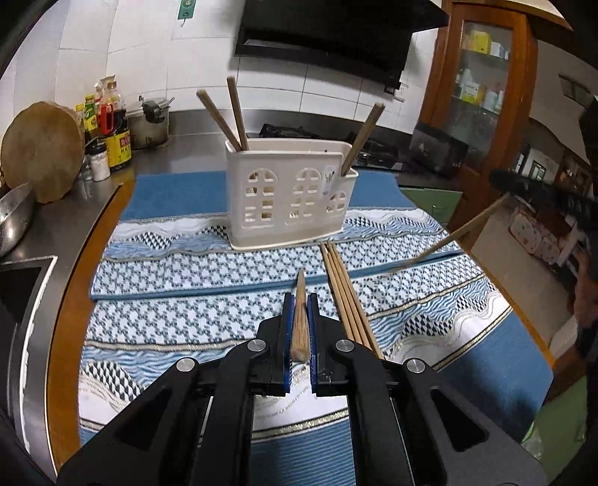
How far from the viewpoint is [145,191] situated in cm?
40.0

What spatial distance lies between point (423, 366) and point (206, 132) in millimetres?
1126

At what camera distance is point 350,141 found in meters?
1.035

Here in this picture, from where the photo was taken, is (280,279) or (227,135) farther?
(280,279)

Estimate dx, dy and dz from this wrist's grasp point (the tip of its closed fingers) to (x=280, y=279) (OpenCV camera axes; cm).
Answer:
(-2.7, 1.3, 16.0)

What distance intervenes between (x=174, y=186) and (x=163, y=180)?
0.149ft

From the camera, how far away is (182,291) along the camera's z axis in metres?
0.246

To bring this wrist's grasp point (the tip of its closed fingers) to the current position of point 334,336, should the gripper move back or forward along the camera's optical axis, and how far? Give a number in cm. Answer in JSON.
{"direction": "back", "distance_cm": 3.9}

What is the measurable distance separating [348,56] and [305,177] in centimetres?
102.7

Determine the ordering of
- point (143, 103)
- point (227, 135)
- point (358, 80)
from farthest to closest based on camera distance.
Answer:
point (358, 80), point (143, 103), point (227, 135)

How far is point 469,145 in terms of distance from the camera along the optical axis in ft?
3.353

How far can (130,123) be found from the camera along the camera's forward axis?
585mm

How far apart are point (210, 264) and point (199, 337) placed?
0.106m

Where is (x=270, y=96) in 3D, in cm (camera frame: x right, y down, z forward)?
(-15.0, -69.3, 93.6)

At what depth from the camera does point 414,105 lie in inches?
46.70

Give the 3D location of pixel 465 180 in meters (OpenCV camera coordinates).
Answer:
(0.941, -0.354, 1.042)

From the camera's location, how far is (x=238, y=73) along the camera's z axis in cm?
81.0

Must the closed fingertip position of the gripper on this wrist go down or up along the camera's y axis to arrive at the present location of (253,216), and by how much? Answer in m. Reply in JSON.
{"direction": "up", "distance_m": 0.068}

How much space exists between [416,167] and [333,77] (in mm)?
631

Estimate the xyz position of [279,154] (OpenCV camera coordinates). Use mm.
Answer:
(-26, -100, 251)

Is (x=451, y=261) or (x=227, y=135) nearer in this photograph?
(x=227, y=135)

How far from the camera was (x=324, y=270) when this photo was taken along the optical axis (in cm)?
31.7

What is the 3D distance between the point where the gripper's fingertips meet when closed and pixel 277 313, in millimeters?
134

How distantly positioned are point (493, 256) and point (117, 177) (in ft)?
8.115

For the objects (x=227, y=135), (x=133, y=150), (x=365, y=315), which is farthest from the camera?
(x=133, y=150)

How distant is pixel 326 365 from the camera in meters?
0.075

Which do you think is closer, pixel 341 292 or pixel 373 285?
pixel 341 292
